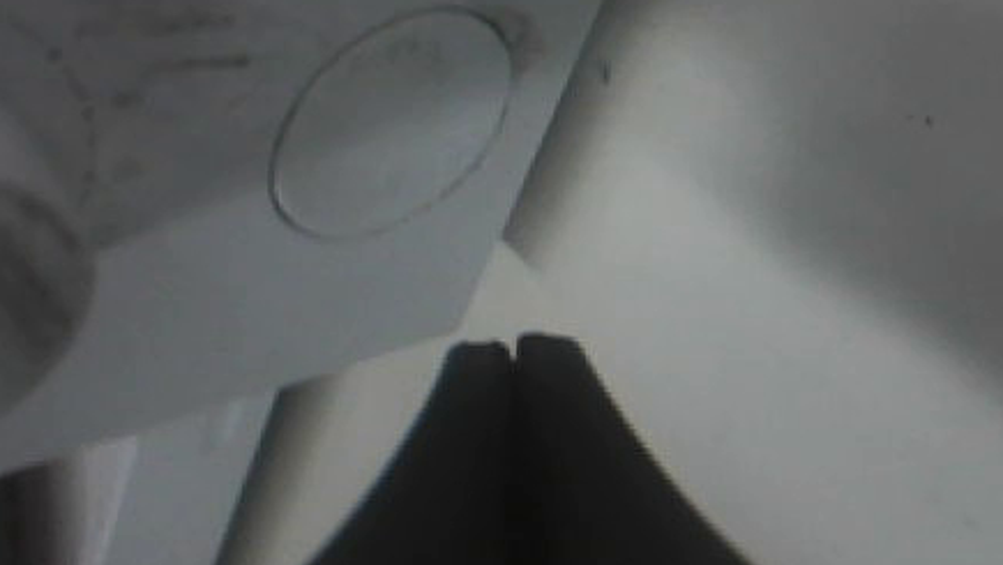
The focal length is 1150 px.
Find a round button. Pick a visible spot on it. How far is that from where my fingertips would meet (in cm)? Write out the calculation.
Where the fingertips would meet: pixel (505, 426), depth ≈ 12.0 cm
Round button: pixel (395, 123), depth ≈ 14.2 cm
Forward = object depth - fingertip depth = 14.2 - 12.0 = 2.2 cm
Right of the fingertips ≈ -1.4 cm
Down from the fingertips ≈ -3.2 cm
Total distance = √(forward² + right² + down²) = √(2.2² + (-1.4)² + (-3.2)²) = 4.1 cm
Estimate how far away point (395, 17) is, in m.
0.131
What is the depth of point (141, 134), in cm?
11.8
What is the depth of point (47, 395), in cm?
13.3
